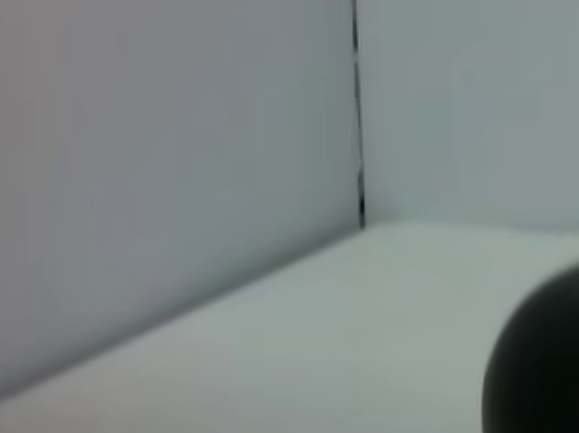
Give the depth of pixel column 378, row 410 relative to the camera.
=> 47.0 centimetres
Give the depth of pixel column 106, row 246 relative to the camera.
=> 56.7 centimetres
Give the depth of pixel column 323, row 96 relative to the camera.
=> 73.7 centimetres
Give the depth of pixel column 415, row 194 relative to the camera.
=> 78.4 centimetres
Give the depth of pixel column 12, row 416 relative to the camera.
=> 49.3 centimetres
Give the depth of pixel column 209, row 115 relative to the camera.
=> 63.3 centimetres
